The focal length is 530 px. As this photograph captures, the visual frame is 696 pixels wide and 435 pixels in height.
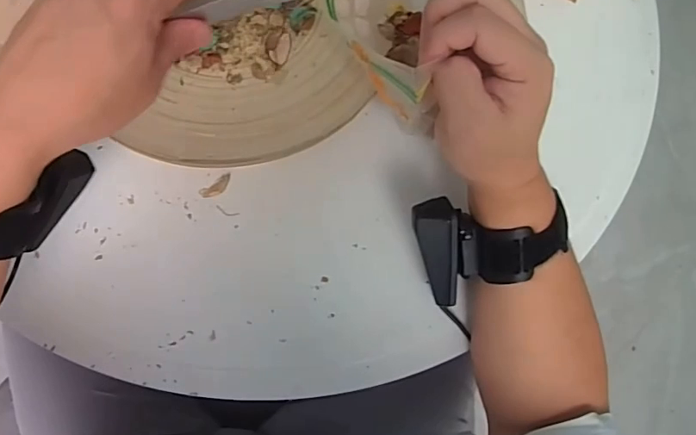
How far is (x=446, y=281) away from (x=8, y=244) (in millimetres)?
273

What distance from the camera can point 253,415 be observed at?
0.58 m

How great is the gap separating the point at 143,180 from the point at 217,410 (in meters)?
0.31

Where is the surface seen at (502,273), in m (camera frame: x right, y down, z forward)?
(0.102, 0.037, 0.330)

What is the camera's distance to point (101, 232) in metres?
0.37

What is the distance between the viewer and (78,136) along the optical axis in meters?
0.22

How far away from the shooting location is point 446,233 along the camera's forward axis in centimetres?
34.3

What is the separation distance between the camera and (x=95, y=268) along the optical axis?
1.188 ft

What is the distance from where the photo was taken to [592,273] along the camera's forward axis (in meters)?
0.98

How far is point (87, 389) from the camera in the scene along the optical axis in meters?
0.42

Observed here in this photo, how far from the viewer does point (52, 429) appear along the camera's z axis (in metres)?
0.42

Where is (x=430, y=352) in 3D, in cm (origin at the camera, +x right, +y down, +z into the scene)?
(6.7, 10.1, 39.1)

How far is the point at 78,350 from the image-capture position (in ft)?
1.16

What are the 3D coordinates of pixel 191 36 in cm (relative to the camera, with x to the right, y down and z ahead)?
(-8.3, -10.0, 27.0)
